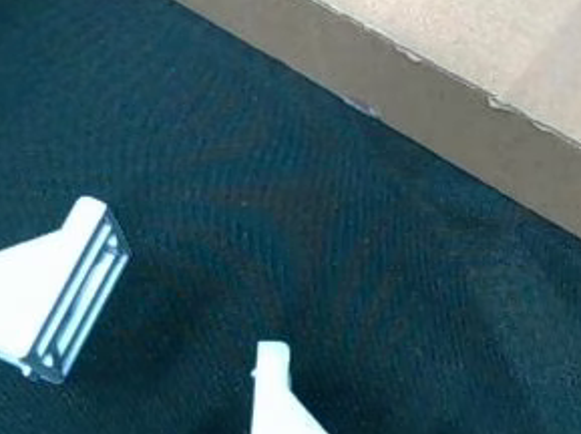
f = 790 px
the spot at pixel <557, 310> depth value (centimetres):
21
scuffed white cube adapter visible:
No
the tan box @ <314, 23> depth estimate (centimetres):
21
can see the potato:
No
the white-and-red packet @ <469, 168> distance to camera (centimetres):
White-and-red packet not found
